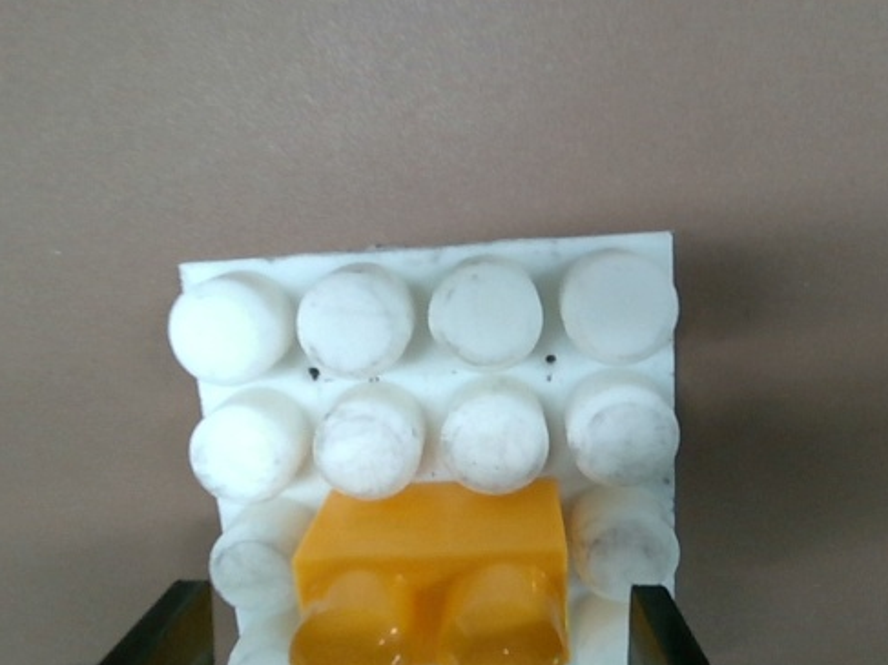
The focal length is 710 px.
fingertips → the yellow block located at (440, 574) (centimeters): 1.1
